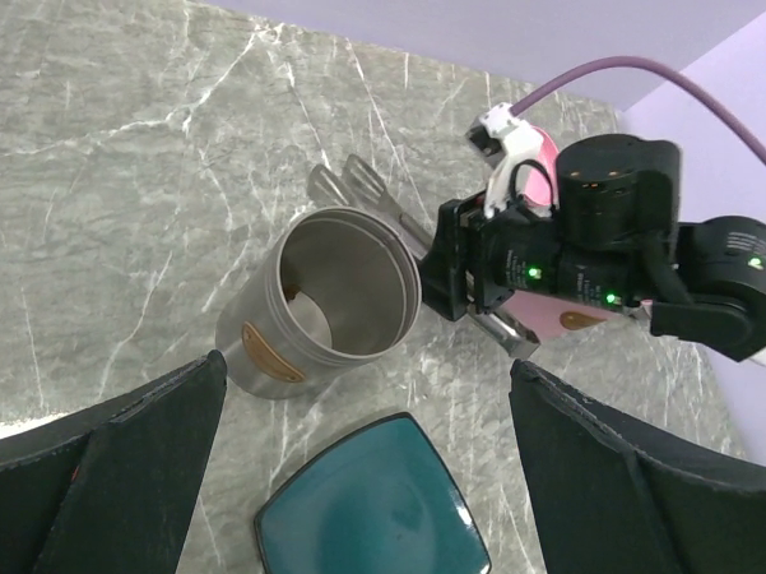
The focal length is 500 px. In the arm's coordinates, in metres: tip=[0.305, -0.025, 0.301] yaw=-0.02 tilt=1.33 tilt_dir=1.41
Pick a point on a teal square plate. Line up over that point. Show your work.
Teal square plate: pixel (368, 529)
Going straight down, the gripper lands at: (192, 461)
Offset right in the picture ≈ 0.149 m
Offset up in the picture ≈ -0.046 m
Picture right, in the arm's axes = (cos(yaw), sin(yaw)) = (cos(-0.02), sin(-0.02)) = (1.000, -0.020)
Picture up, in the arm's axes = (-sin(yaw), cos(yaw)) = (0.020, 1.000)
Move = offset right × picture right + offset up × picture up = 0.149 × (1.000, -0.020) + (-0.046) × (0.020, 1.000) = (0.148, -0.049) m
New position = tip + move = (0.305, -0.025) + (0.148, -0.049) = (0.453, -0.074) m
Distance to move = √(0.148² + (-0.049)²) = 0.156 m
Lined up before moving (within 0.02 m)? 0.156 ≥ 0.02, so no
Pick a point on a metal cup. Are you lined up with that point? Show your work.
Metal cup: pixel (332, 299)
Going straight down, the gripper lands at: (192, 461)
Offset right in the picture ≈ 0.086 m
Offset up in the picture ≈ 0.139 m
Picture right, in the arm's axes = (cos(yaw), sin(yaw)) = (cos(-0.02), sin(-0.02)) = (1.000, -0.020)
Picture up, in the arm's axes = (-sin(yaw), cos(yaw)) = (0.020, 1.000)
Move = offset right × picture right + offset up × picture up = 0.086 × (1.000, -0.020) + 0.139 × (0.020, 1.000) = (0.089, 0.137) m
New position = tip + move = (0.305, -0.025) + (0.089, 0.137) = (0.394, 0.112) m
Distance to move = √(0.089² + 0.137²) = 0.163 m
Lined up (within 0.02 m)? 0.163 ≥ 0.02, so no
